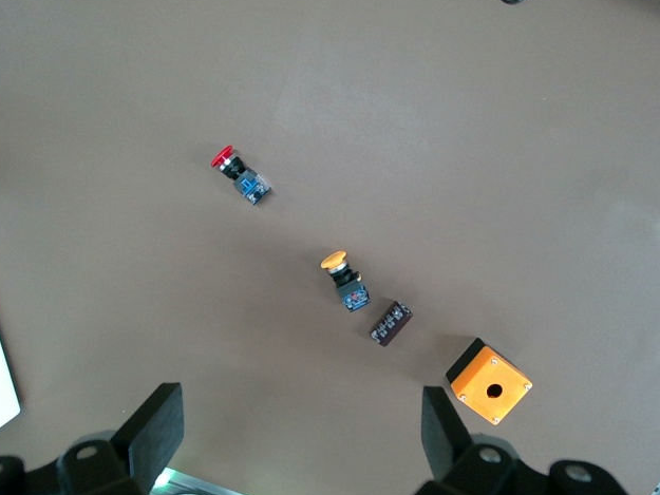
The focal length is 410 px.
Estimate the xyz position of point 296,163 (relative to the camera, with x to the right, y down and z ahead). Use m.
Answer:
(-0.046, -0.115, 0.559)

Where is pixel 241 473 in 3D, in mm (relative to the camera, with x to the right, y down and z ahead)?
(-141, 360, 647)

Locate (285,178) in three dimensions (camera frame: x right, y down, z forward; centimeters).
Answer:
(-6.1, -9.4, 56.3)

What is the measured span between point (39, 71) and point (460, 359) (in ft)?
2.33

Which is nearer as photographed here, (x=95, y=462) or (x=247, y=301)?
(x=95, y=462)

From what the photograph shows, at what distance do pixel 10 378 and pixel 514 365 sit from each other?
29.86 inches

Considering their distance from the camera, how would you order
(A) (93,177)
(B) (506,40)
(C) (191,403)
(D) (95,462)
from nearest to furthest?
(D) (95,462), (B) (506,40), (A) (93,177), (C) (191,403)

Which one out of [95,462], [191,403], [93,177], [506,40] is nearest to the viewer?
[95,462]

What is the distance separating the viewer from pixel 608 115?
538mm

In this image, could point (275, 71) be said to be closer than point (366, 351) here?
Yes

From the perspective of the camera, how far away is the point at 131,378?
0.62 meters

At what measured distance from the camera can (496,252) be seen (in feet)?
1.89

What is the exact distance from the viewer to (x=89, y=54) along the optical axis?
1.771 ft

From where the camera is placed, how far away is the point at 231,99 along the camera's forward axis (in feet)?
1.79

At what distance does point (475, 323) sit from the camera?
1.950 ft

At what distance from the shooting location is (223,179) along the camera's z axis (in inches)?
22.26

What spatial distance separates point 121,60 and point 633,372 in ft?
2.80

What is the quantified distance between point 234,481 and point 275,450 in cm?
8.8

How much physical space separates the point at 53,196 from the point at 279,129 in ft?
1.10

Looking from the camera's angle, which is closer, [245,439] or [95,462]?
[95,462]

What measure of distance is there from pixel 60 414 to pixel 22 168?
0.38m

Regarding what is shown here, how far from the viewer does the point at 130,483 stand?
9.1 centimetres

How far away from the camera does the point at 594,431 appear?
620 mm
